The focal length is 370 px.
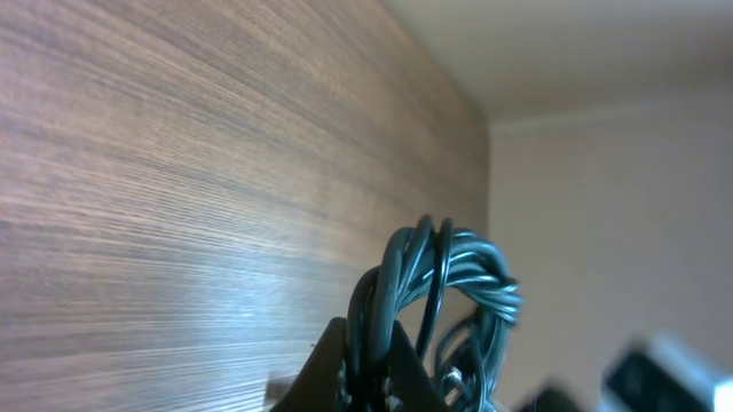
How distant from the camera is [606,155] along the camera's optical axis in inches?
30.65

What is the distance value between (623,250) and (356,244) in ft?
1.91

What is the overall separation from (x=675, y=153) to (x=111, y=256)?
908 mm

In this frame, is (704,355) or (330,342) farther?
(704,355)

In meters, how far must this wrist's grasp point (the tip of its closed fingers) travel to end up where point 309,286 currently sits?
0.32

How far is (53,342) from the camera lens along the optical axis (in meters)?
0.23

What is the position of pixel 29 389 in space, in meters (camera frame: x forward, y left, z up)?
(0.217, 0.199, -0.108)

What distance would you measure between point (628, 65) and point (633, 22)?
121mm

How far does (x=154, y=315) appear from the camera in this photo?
0.898 ft

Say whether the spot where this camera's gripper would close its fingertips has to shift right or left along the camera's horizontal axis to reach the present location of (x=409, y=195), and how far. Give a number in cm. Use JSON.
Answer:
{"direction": "right", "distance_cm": 6.7}

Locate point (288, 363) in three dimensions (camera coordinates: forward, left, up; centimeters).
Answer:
(37.5, 8.0, -15.9)

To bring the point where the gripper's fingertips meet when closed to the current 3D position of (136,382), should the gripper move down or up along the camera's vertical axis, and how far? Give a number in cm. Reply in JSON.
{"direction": "down", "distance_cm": 9.2}

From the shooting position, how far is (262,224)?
35.8 centimetres

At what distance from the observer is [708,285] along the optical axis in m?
0.65

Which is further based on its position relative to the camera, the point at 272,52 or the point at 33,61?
the point at 272,52

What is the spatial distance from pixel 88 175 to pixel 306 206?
20.2 centimetres

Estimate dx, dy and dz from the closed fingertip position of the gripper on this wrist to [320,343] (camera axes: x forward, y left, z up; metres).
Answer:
(-0.018, 0.009, 0.005)

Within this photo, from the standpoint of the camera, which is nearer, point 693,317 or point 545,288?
point 693,317

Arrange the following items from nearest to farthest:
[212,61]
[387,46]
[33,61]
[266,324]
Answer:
1. [33,61]
2. [212,61]
3. [266,324]
4. [387,46]

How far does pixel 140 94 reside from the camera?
273 millimetres

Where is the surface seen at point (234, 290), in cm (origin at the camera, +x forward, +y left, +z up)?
(33.0, 11.8, -7.4)

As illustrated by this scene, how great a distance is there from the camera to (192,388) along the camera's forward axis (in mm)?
295

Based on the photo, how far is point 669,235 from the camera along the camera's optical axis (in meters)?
0.69

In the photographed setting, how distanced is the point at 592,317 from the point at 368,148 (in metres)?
0.59

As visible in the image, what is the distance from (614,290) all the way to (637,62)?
16.82 inches

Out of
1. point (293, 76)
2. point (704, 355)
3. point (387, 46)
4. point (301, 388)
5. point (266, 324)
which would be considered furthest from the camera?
point (704, 355)

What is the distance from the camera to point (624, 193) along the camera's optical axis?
0.75m
